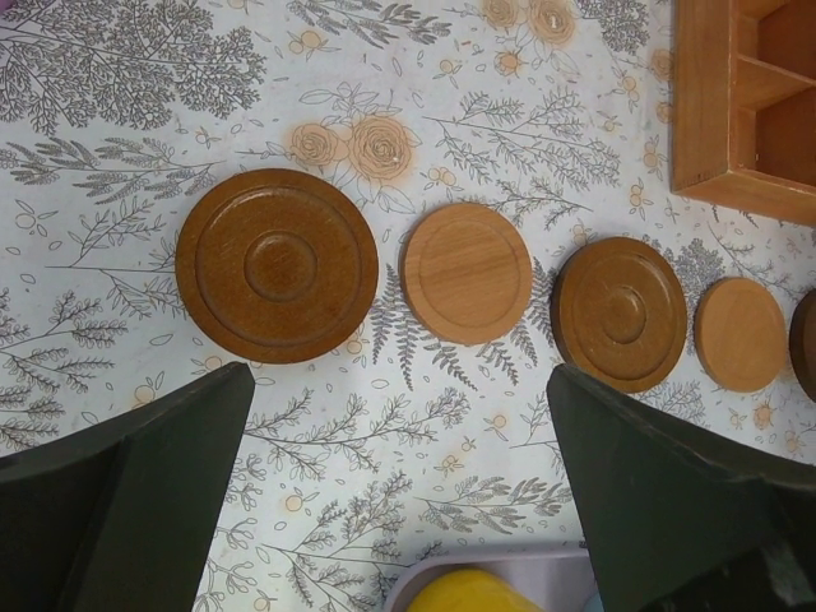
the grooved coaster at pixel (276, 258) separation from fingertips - 6.0 inches
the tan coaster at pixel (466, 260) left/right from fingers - 1.5 inches right
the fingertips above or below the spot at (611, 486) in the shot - above
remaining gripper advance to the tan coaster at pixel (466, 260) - 5.7 inches
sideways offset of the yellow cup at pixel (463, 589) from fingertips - 1.3 inches right
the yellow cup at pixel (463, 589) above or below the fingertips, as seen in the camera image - below
